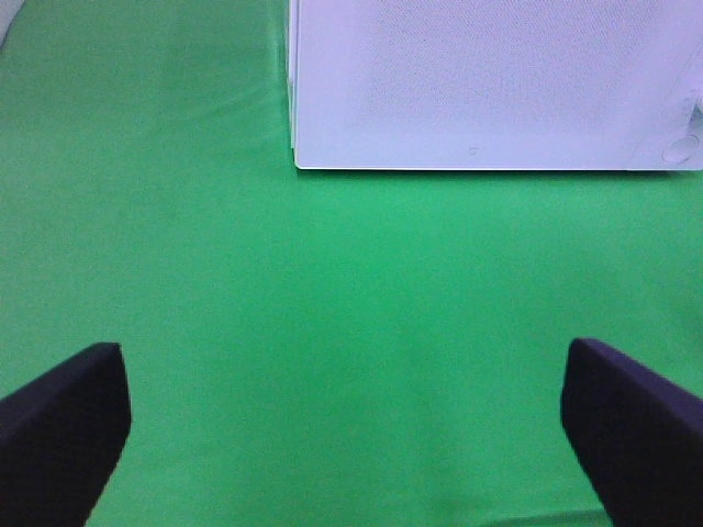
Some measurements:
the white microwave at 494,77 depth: 44 cm
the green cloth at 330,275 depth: 44 cm
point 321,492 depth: 33 cm
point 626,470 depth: 10 cm
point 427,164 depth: 50 cm
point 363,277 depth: 44 cm
